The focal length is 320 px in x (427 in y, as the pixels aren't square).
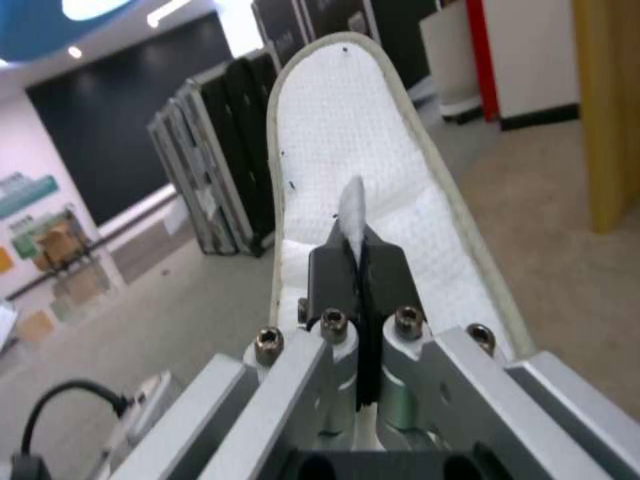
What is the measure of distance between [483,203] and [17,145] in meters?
5.76

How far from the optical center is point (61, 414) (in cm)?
126.9

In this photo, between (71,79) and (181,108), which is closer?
(181,108)

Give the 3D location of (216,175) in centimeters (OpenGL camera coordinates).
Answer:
(-49.9, 22.8, -156.9)

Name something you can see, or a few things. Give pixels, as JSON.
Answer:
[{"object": "slipper", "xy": [347, 133]}]

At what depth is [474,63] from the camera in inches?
68.90

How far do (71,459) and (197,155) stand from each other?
1040mm

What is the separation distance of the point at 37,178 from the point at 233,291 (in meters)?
4.80

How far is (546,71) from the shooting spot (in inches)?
51.72

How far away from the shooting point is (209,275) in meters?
1.72

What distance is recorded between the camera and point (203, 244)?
1.99m

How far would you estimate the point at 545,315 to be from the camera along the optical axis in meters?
0.68

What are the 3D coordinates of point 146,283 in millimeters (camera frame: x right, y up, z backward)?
(-1173, -227, -2193)

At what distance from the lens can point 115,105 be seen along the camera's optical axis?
4.81 metres

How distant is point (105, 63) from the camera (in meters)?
4.72

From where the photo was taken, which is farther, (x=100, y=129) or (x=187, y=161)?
(x=100, y=129)

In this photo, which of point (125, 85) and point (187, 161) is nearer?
point (187, 161)

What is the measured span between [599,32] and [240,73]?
4.257ft
